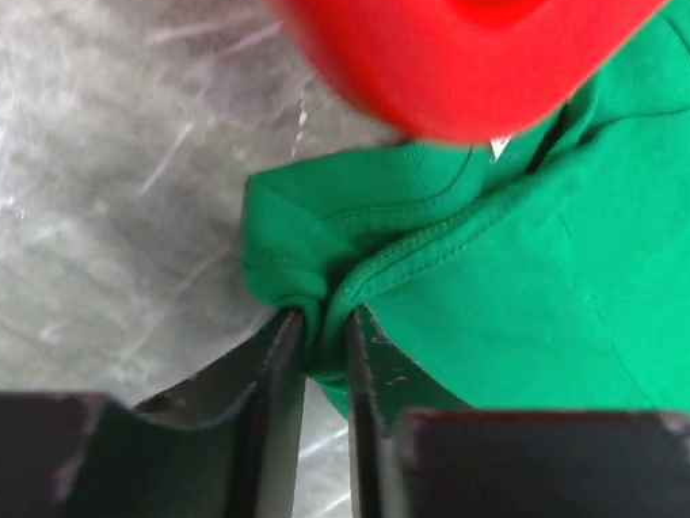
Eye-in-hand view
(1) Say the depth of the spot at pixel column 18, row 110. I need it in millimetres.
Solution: around 106 mm
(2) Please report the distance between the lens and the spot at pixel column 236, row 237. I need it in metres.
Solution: around 0.137 m
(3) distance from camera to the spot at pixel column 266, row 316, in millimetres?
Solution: around 150 mm
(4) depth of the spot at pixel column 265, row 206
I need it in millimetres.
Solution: around 135 mm
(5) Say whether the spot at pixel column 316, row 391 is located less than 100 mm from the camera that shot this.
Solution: no
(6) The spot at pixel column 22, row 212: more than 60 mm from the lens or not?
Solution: yes
